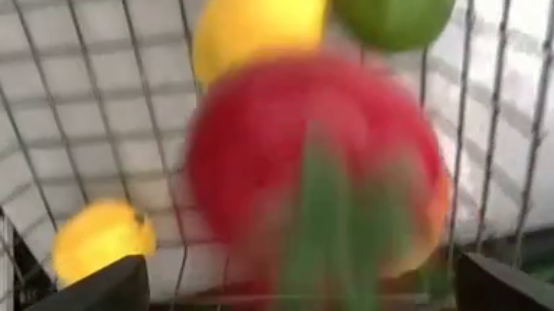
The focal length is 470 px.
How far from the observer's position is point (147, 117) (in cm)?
26.2

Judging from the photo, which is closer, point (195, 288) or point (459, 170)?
point (459, 170)

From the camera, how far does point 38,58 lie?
25.4 centimetres

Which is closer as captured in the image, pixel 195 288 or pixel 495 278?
pixel 495 278

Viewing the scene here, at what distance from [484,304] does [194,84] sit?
191mm

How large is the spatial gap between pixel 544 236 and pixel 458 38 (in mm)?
125

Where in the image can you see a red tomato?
[312,180]

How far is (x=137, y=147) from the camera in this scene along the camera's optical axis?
0.27m

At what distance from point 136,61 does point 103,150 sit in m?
0.06

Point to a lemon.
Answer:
(261, 7)

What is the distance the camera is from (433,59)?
0.765 ft

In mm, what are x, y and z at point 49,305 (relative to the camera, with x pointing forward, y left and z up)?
(74, 38, -25)

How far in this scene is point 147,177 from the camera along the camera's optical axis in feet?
0.91

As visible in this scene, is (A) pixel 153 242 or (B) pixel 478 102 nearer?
(B) pixel 478 102

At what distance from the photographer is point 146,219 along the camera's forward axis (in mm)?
276

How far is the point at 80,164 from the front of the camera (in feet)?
0.92

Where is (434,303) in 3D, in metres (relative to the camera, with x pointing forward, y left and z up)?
(0.264, -0.090, -0.085)

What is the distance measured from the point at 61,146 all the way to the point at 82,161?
0.60 inches

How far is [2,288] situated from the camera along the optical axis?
0.27m
